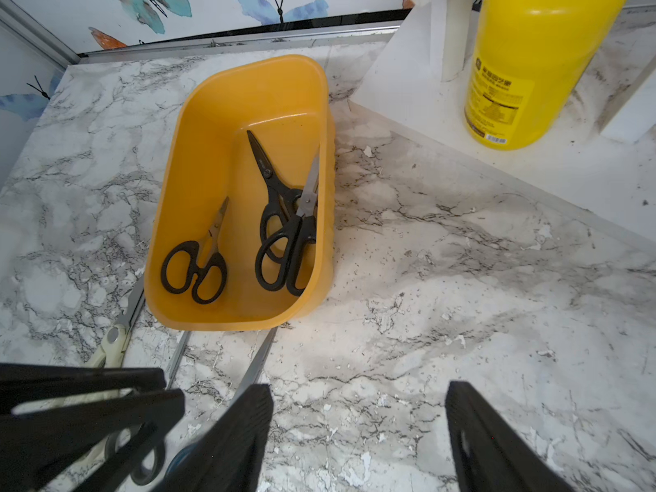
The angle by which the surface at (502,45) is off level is 85 degrees.
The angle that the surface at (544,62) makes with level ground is 83 degrees.
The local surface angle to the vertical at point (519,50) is 9 degrees.
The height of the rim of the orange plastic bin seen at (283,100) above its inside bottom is 0.063 m.
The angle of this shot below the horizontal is 65 degrees.
